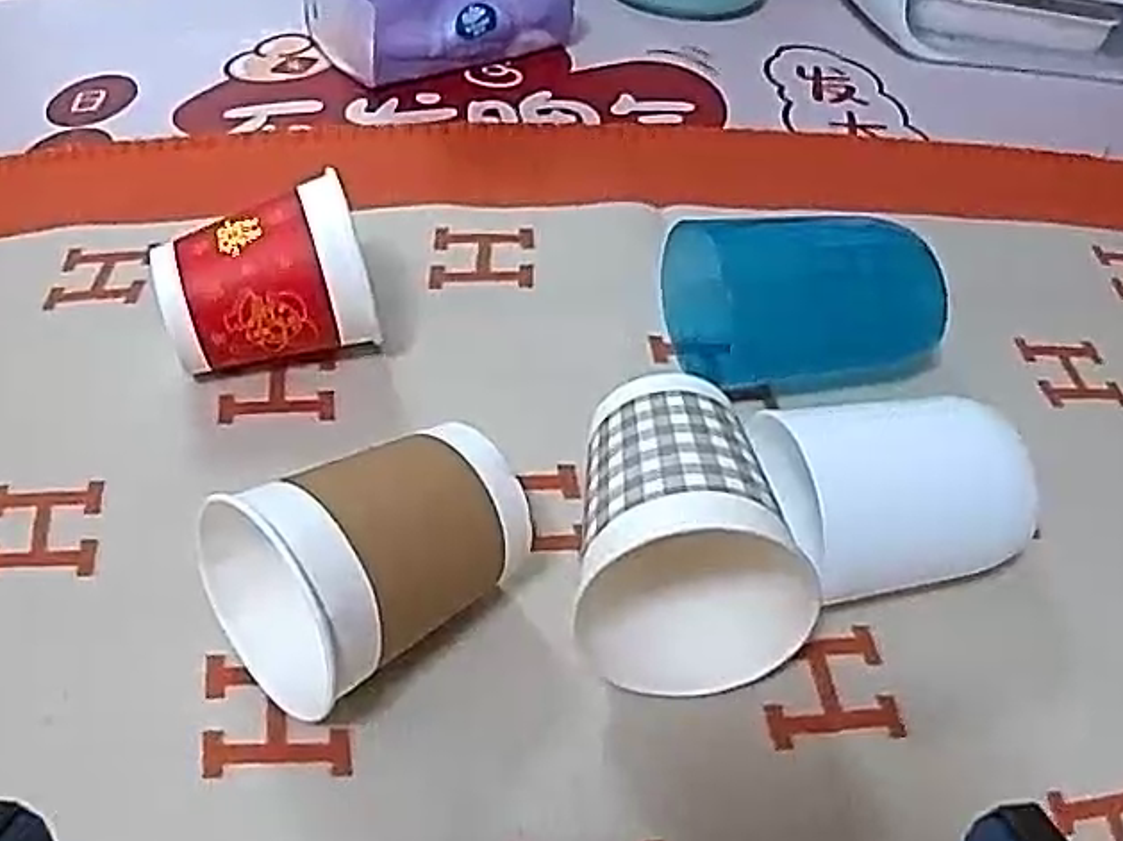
Operator: If the red paper cup seen at (265, 299) were spun around to face directly away from the purple tissue pack, which side of the picture would it be facing, left or right?
Robot: left
Operator: If the camera fired its flash, would the purple tissue pack catch less of that light than the grey checked paper cup seen at (684, 541)?
Robot: yes
Operator: If the blue plastic cup seen at (800, 299) and the purple tissue pack were towed in a line straight toward the camera, would the blue plastic cup seen at (800, 299) be in front?
Robot: yes
Operator: Which side of the frame, right or left, holds the white cup seen at (909, 491)?
Robot: right
Operator: Where would you grab the brown-sleeved paper cup seen at (357, 559), its left or right side, to pull it out toward the nearest side edge of the image?
Robot: left
Operator: Should the operator aim the camera further left or right to push the blue plastic cup seen at (800, 299) out of the frame sooner?
Robot: left
